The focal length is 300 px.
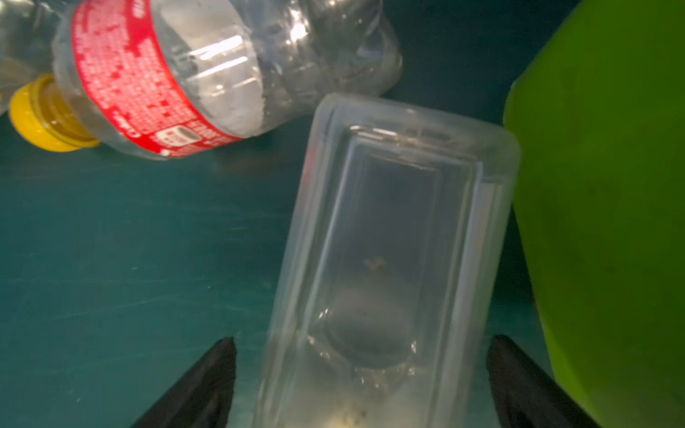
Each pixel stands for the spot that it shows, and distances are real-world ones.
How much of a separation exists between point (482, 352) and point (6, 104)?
23.2 cm

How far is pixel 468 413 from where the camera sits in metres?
0.131

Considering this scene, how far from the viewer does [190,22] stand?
8.9 centimetres

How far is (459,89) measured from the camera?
13.2 cm

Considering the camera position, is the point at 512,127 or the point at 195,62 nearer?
the point at 195,62

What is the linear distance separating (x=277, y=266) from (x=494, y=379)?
0.300 feet

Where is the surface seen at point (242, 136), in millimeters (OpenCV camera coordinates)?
(-37, -28, 112)

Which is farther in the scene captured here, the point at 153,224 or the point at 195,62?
the point at 153,224

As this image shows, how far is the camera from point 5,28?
0.117 metres

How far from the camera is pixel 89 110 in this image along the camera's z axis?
103 millimetres

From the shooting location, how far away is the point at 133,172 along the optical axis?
150 mm

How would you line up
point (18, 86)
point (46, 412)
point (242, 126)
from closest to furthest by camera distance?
point (242, 126) → point (18, 86) → point (46, 412)

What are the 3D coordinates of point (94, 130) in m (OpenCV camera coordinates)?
(-0.087, -0.028, 0.108)

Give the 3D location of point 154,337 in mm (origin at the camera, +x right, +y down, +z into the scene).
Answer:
(-85, 51, 147)

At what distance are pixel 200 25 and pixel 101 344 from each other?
0.141 meters

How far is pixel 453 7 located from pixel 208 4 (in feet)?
0.353

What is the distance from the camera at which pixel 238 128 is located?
0.352 feet

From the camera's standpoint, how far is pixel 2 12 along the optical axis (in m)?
0.115

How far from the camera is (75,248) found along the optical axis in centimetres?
15.3

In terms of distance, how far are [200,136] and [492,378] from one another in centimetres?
12.2

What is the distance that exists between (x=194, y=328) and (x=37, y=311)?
78 mm

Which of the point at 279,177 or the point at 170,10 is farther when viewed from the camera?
the point at 279,177

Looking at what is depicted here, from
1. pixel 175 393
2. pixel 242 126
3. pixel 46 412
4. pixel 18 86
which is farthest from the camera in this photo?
pixel 46 412
